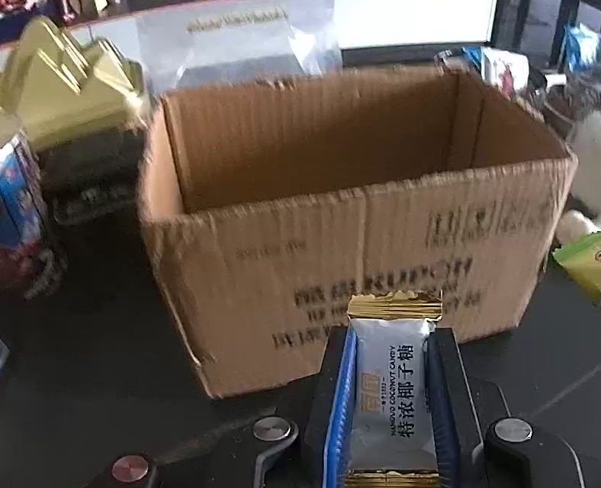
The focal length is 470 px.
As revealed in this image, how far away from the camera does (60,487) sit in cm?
25.4

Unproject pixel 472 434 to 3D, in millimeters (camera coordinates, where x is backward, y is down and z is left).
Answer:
(-76, 35, -30)

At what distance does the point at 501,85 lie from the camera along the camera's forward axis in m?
0.485

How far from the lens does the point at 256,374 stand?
0.287m

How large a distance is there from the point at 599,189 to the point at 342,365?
411mm

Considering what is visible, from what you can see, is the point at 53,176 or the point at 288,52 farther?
the point at 288,52

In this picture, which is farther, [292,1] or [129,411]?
[292,1]

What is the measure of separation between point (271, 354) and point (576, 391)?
0.216m

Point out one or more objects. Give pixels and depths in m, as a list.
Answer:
- white coconut candy (393,411): 0.110 m
- open cardboard box (351,231): 0.222 m

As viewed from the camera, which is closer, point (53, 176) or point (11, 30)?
point (53, 176)

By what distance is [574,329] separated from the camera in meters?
0.321

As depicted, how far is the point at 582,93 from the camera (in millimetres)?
512

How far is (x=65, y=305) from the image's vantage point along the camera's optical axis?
1.205 feet

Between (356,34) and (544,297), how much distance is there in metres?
1.219

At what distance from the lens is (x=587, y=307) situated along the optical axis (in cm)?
33.3

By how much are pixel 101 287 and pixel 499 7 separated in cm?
154.4

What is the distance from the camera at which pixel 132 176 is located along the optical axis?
0.377 m

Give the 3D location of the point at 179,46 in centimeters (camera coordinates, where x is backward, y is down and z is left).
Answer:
(-42.4, -19.0, 12.6)
